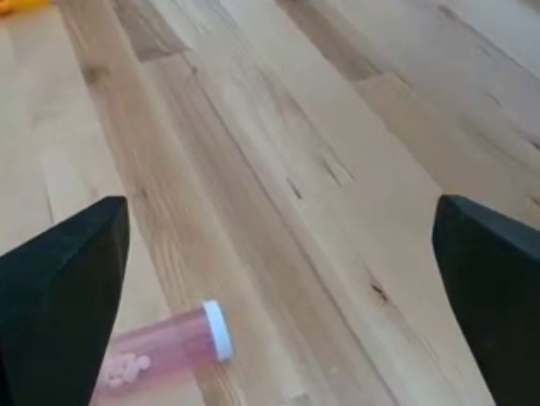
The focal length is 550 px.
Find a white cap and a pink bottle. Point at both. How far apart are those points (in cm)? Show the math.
White cap: pixel (218, 330), depth ≈ 24.7 cm
Pink bottle: pixel (181, 343), depth ≈ 25.6 cm
Offset across the image ≈ 2.0 cm
Depth offset = 25.6 - 24.7 = 0.9 cm
Total distance = √(offset across the image² + depth offset²) = √(2.0² + 0.9²) = 2.2 cm
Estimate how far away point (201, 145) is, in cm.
35.7
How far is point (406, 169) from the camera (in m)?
0.341
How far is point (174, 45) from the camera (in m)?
0.437
